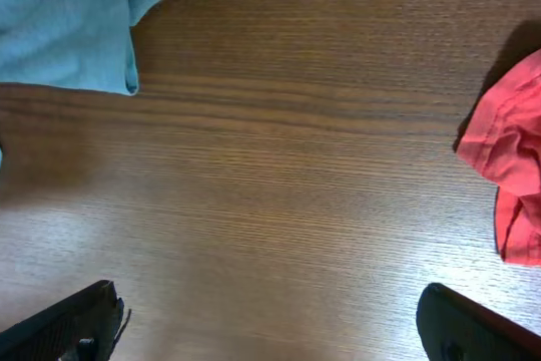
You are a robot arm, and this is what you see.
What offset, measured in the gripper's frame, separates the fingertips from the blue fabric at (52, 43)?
left: 14.9 cm; up: 6.4 cm; forward: 16.6 cm

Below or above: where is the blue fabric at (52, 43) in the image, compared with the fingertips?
above

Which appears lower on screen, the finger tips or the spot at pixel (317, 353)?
the spot at pixel (317, 353)

